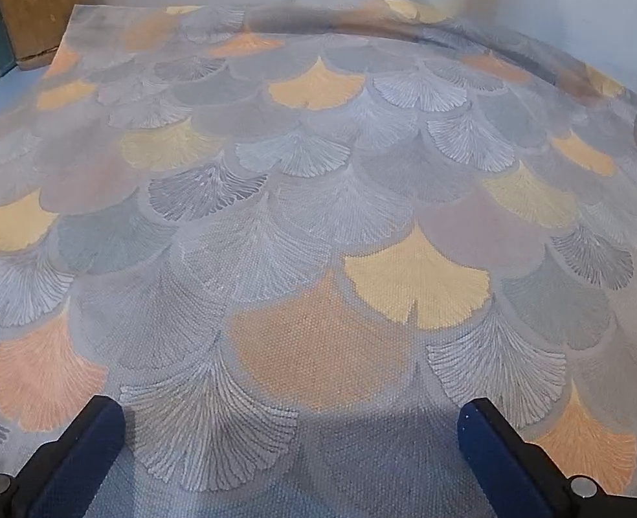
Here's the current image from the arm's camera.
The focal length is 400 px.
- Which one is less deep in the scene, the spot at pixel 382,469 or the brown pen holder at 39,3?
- The spot at pixel 382,469.
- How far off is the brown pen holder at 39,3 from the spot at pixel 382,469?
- Approx. 43.8 centimetres.
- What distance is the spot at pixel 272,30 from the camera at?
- Approx. 26.9 centimetres.
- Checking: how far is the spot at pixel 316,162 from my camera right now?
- Approx. 18.4 centimetres.
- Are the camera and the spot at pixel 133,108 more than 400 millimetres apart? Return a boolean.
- False
